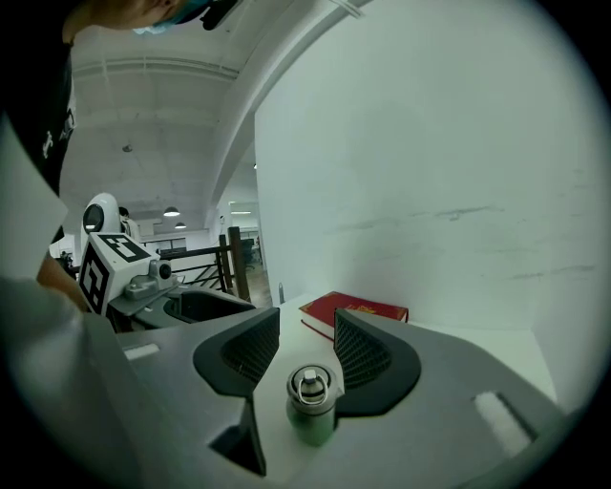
Which one's nearer, pixel (x=281, y=246) or pixel (x=200, y=232)?
pixel (x=281, y=246)
I'd like the distance from the camera to pixel (x=184, y=231).
I'd say 5.384 metres.
Compare the depth of pixel (x=260, y=142) and pixel (x=287, y=219). Which is farther?
Pixel (x=260, y=142) is further.
need distance pixel (x=358, y=145) to pixel (x=253, y=239)
approx 5.232 metres
